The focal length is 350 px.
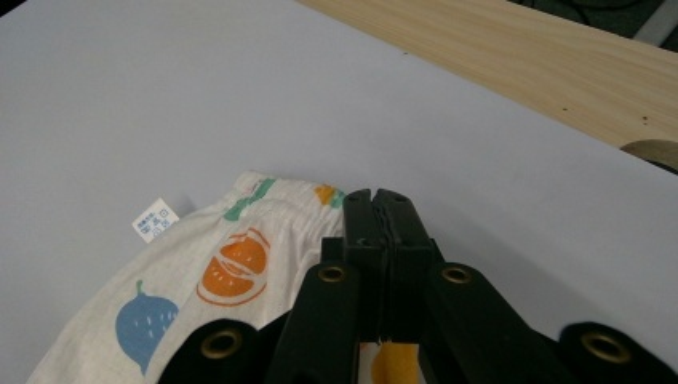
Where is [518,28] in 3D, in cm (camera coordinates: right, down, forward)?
(12.7, -11.6, 24.4)

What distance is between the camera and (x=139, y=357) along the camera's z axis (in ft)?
0.406

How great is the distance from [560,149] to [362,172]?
0.316 feet

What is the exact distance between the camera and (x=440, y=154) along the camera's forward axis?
0.179 meters

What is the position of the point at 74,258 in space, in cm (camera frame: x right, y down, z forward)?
(-14.7, 3.7, 19.2)

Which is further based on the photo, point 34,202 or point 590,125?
point 34,202

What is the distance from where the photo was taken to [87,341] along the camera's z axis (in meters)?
0.144

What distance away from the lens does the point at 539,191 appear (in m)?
0.158

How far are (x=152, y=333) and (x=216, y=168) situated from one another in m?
0.101

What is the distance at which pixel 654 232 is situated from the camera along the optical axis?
0.140m

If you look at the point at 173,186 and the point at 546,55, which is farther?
the point at 546,55

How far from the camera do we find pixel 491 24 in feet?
0.822

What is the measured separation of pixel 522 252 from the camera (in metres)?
0.147

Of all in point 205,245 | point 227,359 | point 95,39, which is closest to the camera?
point 227,359

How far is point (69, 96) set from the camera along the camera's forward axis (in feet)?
0.901

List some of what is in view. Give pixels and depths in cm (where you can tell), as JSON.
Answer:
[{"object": "gathered waistband", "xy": [272, 199]}, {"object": "white label", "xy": [154, 220], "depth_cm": 18.8}]

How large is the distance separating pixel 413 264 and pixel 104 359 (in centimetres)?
13.9

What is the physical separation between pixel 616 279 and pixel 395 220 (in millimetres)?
108
